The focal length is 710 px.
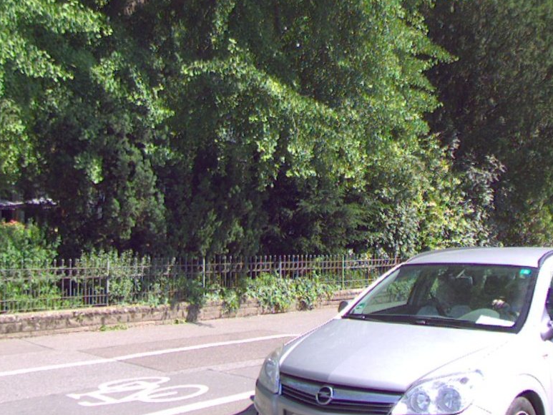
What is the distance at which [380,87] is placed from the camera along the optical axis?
42.7 feet

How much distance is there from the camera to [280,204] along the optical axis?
1623 cm

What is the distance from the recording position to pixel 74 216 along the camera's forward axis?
11.5 meters

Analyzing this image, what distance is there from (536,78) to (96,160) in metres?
13.0

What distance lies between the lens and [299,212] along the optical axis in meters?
15.2

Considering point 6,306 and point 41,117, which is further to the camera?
point 41,117

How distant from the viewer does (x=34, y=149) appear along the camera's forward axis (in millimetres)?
11595

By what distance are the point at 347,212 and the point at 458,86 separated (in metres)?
8.20

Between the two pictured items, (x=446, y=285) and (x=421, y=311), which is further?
(x=446, y=285)

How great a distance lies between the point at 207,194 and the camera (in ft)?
39.6

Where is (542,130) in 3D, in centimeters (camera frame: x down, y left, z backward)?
(-217, -778, -2266)

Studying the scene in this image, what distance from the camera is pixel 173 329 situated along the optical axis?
10282 mm

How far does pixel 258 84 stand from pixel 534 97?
1047cm

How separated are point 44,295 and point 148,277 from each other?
73.9 inches

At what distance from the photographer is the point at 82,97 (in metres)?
11.9

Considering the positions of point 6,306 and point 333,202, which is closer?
point 6,306

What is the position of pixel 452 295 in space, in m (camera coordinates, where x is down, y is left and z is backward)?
(0.73, -1.46, -6.30)

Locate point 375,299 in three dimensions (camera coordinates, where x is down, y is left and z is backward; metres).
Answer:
(0.70, -0.76, -5.76)

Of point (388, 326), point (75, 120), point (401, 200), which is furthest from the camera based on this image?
point (401, 200)

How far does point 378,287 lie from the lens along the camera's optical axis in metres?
6.07

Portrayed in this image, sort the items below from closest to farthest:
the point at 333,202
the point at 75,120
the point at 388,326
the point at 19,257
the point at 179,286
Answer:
1. the point at 388,326
2. the point at 19,257
3. the point at 75,120
4. the point at 179,286
5. the point at 333,202

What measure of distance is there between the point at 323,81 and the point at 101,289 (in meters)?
5.57

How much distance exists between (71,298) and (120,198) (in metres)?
1.69
